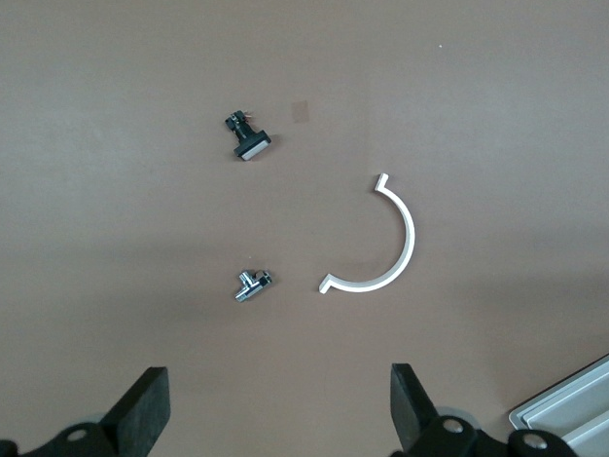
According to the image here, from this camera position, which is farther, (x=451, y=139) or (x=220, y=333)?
(x=220, y=333)

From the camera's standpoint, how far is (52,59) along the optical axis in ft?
1.758

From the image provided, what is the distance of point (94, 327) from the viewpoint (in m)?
0.584

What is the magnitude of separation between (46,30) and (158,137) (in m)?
0.212

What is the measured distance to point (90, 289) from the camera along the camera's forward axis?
0.577 metres

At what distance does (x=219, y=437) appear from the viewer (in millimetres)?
605

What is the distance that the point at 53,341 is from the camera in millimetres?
588

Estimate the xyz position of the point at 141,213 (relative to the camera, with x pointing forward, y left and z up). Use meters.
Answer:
(0.561, 0.243, 0.022)

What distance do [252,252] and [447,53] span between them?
40.0 cm

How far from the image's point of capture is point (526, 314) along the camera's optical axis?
57.3 cm

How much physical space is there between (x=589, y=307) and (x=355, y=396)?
0.384 m

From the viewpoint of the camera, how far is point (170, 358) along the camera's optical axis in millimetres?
589

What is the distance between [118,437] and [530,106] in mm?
616

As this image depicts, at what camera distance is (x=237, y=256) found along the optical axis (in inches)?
22.34

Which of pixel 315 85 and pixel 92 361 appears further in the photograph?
pixel 92 361

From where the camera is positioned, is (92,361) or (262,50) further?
(92,361)

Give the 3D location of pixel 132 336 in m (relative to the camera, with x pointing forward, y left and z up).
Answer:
(0.585, 0.268, -0.169)

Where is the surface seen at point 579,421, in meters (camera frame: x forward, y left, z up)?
(0.560, -0.414, -0.290)

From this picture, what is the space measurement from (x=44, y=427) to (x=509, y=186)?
0.819 m

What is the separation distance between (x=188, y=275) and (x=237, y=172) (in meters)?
0.172

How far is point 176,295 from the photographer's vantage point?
0.576 meters
